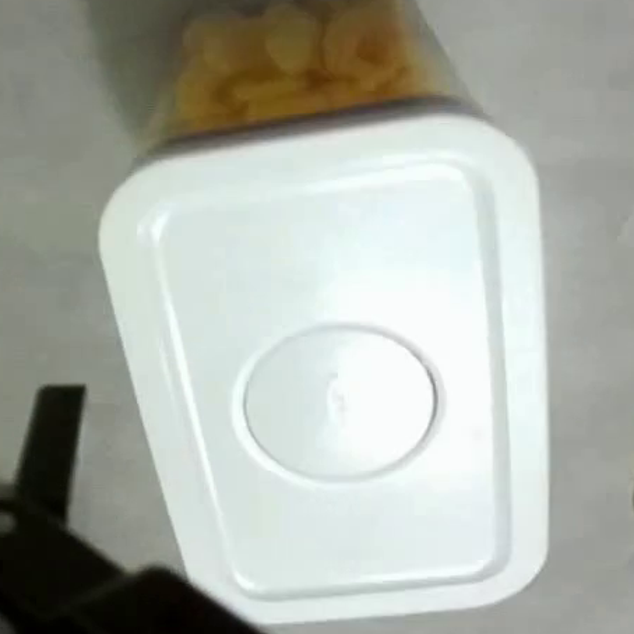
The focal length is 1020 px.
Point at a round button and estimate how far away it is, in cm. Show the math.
Pixel: (340, 395)
Edges: (245, 403), (435, 403)
Size in the image = 435 - 245 = 190 px
Physical size ≈ 5.0 cm
Distance from the camera = focal length * physical size / size in the image = 1020 * 5.0 / 190 = 26.8 cm
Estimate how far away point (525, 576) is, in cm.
30.4
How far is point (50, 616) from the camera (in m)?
0.095
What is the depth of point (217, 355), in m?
0.268
